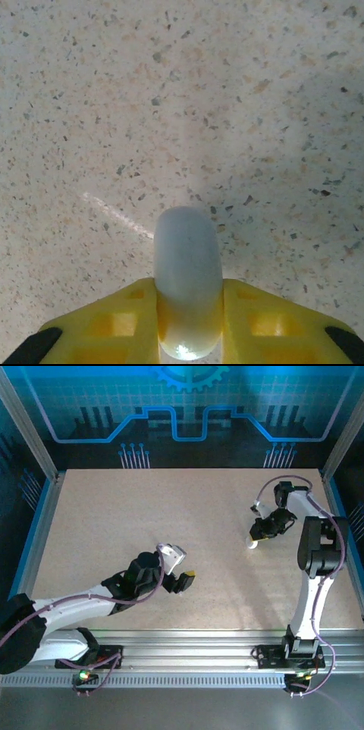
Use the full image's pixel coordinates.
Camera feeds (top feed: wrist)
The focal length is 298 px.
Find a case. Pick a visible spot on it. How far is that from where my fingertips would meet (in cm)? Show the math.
Where the fingertips would meet: at (191, 295), depth ≈ 9.3 cm
Case: at (185, 258), depth ≈ 8.2 cm
Ahead = object depth - fingertip depth = 8.2 - 9.3 = -1.1 cm
Right of the fingertips ≈ -0.2 cm
Down from the fingertips ≈ -1.4 cm
Total distance = sqrt(ahead^2 + right^2 + down^2) = sqrt((-1.1)^2 + (-0.2)^2 + (-1.4)^2) = 1.8 cm
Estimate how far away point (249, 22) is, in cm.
10.2
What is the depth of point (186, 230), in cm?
8.8
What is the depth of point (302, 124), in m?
0.103
